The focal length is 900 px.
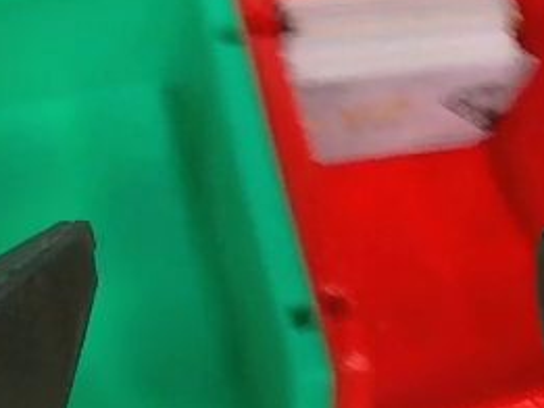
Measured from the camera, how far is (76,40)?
0.302 m

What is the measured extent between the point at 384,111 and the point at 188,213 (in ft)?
0.264

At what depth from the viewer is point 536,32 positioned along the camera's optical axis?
313 millimetres

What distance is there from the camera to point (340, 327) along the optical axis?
0.805 feet

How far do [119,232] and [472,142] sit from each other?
0.142 meters

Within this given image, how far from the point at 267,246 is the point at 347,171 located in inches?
4.02

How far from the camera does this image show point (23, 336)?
119mm

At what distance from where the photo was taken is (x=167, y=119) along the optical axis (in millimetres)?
343

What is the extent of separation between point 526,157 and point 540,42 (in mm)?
46

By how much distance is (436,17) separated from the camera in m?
0.311

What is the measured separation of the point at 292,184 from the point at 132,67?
0.102m

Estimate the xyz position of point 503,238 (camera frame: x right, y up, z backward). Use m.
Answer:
(0.091, -0.013, -0.347)

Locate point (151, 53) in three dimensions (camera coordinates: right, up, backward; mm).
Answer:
(-43, 55, -322)

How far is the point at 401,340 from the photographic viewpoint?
328 millimetres

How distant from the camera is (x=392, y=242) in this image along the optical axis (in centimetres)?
34.0

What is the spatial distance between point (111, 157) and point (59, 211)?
0.027 meters

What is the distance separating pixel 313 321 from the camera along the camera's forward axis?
247mm

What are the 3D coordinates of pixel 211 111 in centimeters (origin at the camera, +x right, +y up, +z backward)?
(-1.9, 3.0, -28.7)
